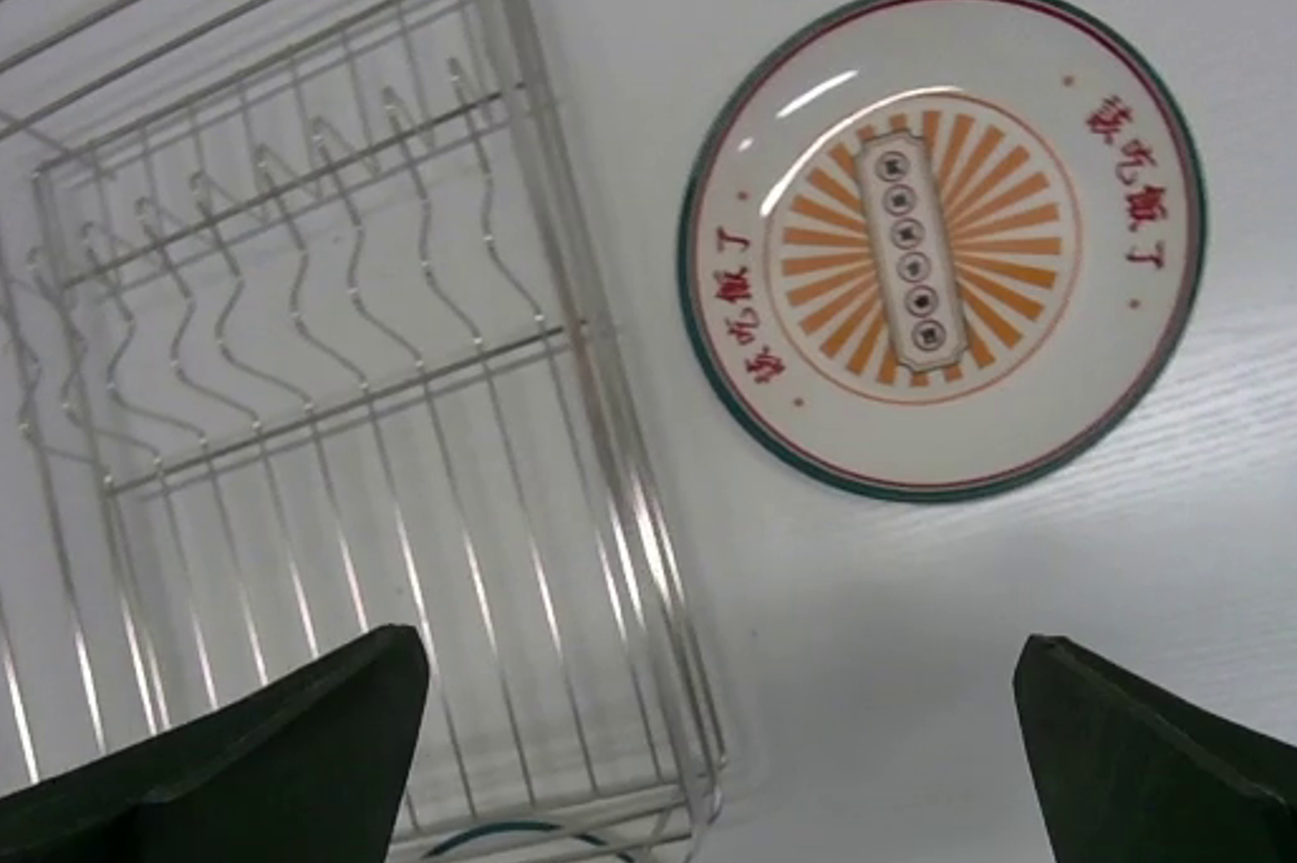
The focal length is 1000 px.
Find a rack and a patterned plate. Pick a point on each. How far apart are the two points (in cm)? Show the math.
Rack: at (266, 273), depth ≈ 48.6 cm
Patterned plate: at (944, 225), depth ≈ 39.8 cm
Gap in the image plane ≈ 31.5 cm
Depth gap = 48.6 - 39.8 = 8.8 cm
Total distance = √(gap in the image plane² + depth gap²) = √(31.5² + 8.8²) = 32.7 cm
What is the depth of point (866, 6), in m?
0.404
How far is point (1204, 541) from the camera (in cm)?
37.1
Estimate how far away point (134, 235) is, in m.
0.508
